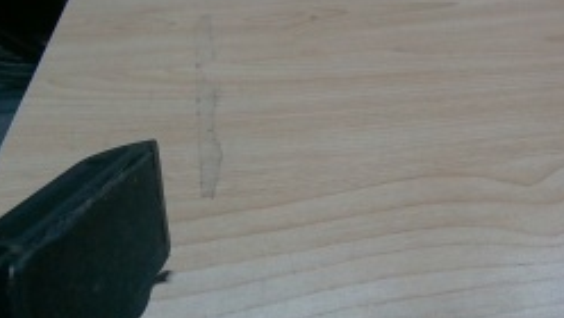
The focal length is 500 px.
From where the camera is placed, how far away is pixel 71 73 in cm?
26.2

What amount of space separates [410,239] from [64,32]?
9.17 inches

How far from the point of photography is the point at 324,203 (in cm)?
18.2

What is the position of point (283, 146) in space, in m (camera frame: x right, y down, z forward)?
(0.001, -0.005, 0.209)

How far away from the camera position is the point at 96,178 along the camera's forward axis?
78 millimetres

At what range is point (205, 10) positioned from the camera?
313 millimetres

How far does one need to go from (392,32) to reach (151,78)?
0.14m

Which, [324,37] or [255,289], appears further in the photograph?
[324,37]

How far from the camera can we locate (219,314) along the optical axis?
15.2 centimetres

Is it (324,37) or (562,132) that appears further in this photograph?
(324,37)

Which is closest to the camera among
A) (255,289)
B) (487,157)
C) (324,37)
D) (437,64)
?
(255,289)

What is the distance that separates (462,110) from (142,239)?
17.6 cm

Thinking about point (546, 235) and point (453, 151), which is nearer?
point (546, 235)

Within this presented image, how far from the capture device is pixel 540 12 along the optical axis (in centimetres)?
29.4

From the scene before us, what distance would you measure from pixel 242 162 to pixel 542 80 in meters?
0.16

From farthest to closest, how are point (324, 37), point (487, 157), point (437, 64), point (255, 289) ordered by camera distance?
point (324, 37) → point (437, 64) → point (487, 157) → point (255, 289)

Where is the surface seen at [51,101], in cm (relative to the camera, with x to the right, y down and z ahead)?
(-10.5, -2.7, 24.5)

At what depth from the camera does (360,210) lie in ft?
0.58

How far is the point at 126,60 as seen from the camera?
0.887 feet

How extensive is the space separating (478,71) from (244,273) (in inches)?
6.42

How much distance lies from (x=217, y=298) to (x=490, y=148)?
12.4cm

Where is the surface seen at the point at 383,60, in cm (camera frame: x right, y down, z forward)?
(5.4, -5.3, 25.8)

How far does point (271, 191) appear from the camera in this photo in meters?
0.19
